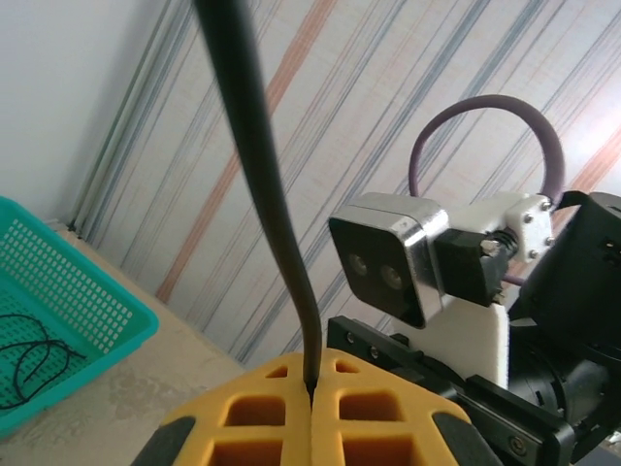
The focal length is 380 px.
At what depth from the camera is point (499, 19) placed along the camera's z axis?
0.595 meters

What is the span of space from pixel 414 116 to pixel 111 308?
583mm

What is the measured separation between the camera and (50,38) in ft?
2.007

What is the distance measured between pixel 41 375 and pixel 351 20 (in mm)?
721

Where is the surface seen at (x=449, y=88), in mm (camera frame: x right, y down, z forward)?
(240, -237, 630)

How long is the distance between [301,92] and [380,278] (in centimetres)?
61.3

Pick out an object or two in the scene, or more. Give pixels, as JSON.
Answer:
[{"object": "black cable", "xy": [257, 155]}]

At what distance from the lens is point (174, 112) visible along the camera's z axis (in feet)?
2.496

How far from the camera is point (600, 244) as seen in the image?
152 mm

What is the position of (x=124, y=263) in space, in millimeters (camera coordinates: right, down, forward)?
(-412, 75, 852)

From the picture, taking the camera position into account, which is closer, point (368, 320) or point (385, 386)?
point (385, 386)

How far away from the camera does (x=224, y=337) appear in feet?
2.677

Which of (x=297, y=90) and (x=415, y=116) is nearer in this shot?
(x=415, y=116)

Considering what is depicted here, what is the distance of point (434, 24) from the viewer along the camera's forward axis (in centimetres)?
62.0

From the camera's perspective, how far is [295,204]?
0.730m

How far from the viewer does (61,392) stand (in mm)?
394

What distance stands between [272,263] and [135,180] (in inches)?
13.75

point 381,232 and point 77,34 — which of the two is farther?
point 77,34
